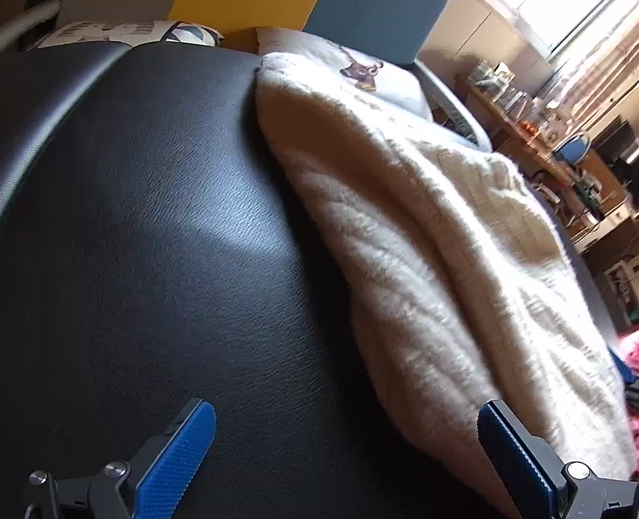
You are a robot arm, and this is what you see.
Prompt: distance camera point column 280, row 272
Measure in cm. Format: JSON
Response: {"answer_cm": 19.8}

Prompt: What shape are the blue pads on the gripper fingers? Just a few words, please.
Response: Flat and roughly rectangular

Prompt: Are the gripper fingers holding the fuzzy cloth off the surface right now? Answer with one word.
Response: No

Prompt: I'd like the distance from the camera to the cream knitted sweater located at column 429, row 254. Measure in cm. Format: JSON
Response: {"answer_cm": 17.3}

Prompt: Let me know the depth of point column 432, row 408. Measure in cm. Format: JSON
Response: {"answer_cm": 12.7}

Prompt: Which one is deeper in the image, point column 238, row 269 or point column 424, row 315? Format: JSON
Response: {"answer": "point column 238, row 269"}

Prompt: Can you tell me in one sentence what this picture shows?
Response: A cream, fuzzy cloth lies draped over a black leather-like padded surface, with pillows at the far end, a cluttered desk by a window in the background, and two blue-padded gripper fingers in the foreground.

